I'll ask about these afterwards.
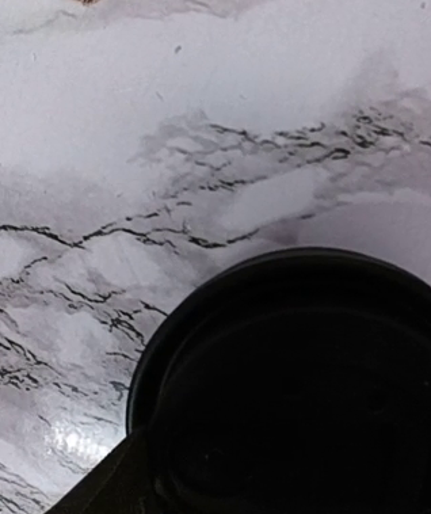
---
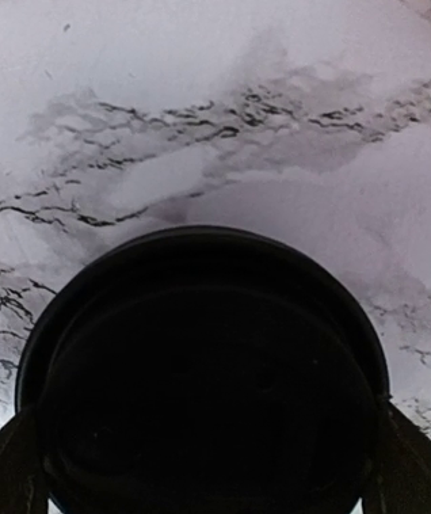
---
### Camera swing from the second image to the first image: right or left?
left

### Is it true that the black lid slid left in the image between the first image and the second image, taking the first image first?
yes

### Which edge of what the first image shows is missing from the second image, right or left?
left

